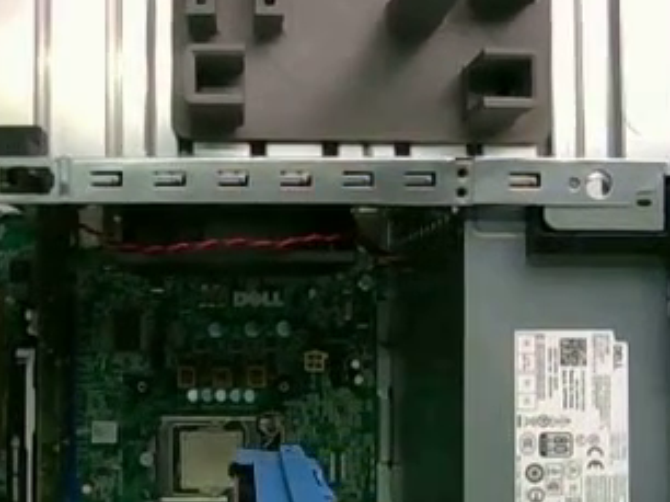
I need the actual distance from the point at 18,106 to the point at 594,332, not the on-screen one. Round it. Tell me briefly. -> 32 centimetres
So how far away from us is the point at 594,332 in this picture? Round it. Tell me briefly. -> Approximately 33 centimetres.
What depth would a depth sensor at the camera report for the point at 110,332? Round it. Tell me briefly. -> Estimated at 44 centimetres.
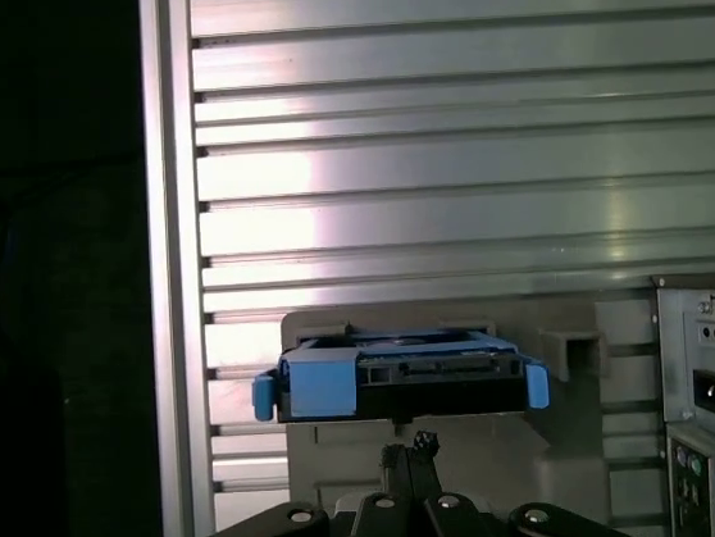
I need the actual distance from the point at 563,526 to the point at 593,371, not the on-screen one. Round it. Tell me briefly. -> 23 centimetres
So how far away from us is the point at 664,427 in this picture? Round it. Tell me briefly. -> Approximately 34 centimetres.
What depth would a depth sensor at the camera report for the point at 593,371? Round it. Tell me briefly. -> Estimated at 31 centimetres.
